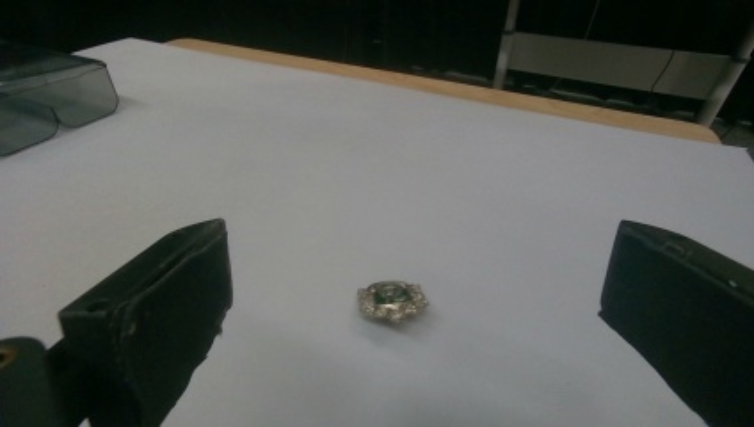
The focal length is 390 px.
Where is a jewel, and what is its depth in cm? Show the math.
Location: (393, 301)
Edges: (358, 302), (427, 302)
Size in the image = 427 - 358 = 69 px
Physical size ≈ 3.5 cm
Depth = focal length · physical size / size in the image = 390 · 3.5 / 69 = 19.8 cm
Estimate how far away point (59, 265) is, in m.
0.225
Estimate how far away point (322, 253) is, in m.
0.234
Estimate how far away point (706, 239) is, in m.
0.243
